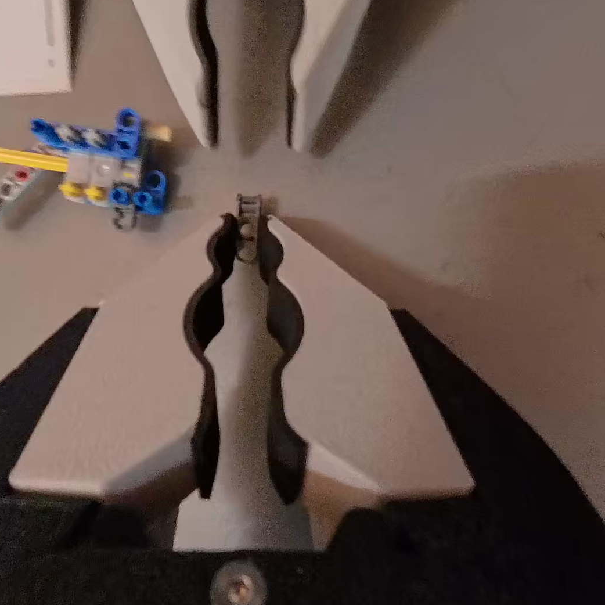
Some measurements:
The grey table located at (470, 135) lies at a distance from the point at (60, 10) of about 16 centimetres.
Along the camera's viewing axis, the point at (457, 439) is 8 centimetres out.
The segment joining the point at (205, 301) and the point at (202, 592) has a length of 6 centimetres.
